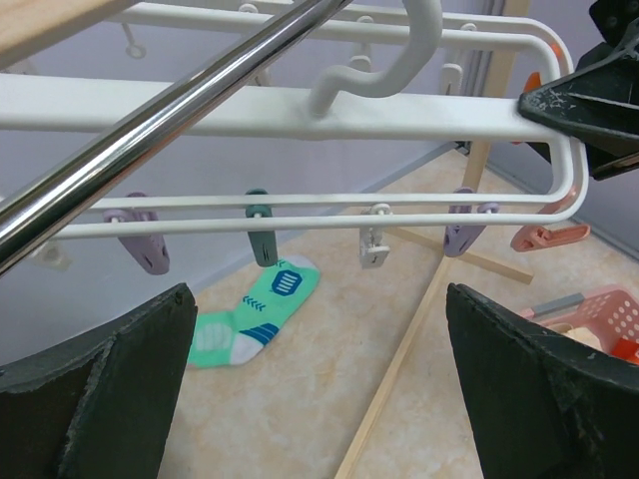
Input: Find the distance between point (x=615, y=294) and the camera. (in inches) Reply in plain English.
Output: About 24.0 in from the camera.
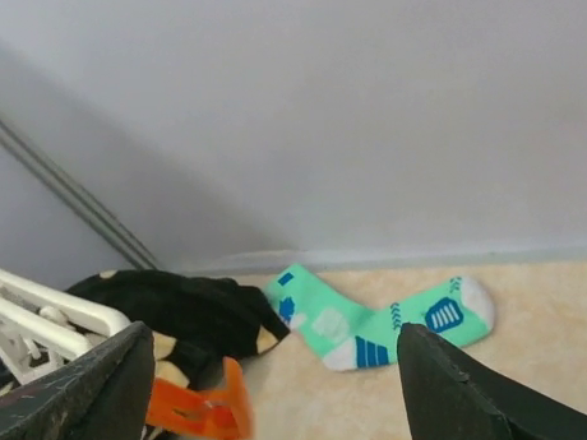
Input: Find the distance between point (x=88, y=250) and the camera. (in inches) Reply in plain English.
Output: About 39.7 in from the camera.
